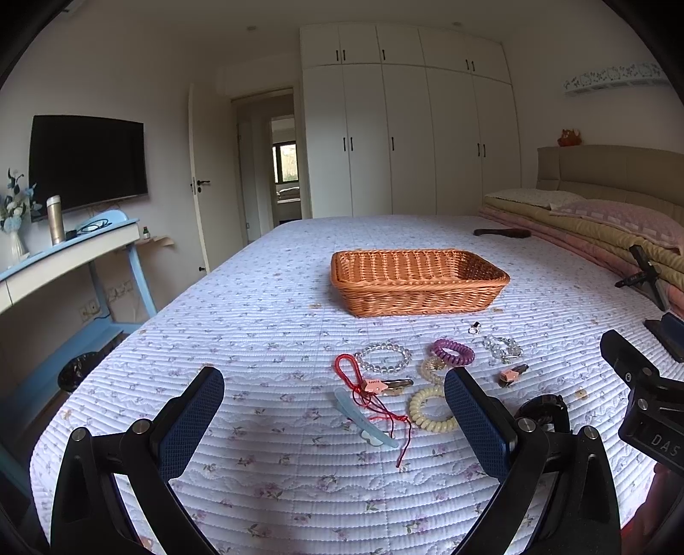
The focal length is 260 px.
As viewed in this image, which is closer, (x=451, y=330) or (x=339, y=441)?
(x=339, y=441)

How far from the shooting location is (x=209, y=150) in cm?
214.7

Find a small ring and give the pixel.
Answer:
(473,328)

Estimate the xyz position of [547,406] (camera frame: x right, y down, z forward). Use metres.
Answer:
(0.176, 0.095, 0.152)

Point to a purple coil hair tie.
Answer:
(452, 351)

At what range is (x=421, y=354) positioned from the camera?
306 mm

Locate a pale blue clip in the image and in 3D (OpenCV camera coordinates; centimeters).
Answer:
(363, 422), at (2.4, 11.6, 21.4)

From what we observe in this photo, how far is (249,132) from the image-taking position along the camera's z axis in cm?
342.3

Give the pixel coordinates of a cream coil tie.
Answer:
(429, 410)

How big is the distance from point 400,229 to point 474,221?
23.25 inches

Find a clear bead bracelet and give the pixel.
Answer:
[383,357]

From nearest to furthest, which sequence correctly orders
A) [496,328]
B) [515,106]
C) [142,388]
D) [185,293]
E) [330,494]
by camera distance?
[330,494] → [142,388] → [496,328] → [185,293] → [515,106]

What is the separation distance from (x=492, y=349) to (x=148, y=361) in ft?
1.56

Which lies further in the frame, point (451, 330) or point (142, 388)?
point (451, 330)

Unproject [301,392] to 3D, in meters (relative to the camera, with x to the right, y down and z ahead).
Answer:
(-0.036, 0.104, 0.259)

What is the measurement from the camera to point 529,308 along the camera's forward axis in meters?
0.39

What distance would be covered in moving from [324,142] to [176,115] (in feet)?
4.48

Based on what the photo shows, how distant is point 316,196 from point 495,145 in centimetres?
181.6

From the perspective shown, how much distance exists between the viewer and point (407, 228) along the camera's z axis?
43.64 inches

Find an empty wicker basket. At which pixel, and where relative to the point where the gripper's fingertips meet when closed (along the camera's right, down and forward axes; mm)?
(419, 294), offset (120, -32, 238)

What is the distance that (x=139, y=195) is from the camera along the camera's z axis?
133.2 centimetres

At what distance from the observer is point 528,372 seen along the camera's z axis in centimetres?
24.5

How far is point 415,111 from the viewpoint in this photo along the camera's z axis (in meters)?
1.86
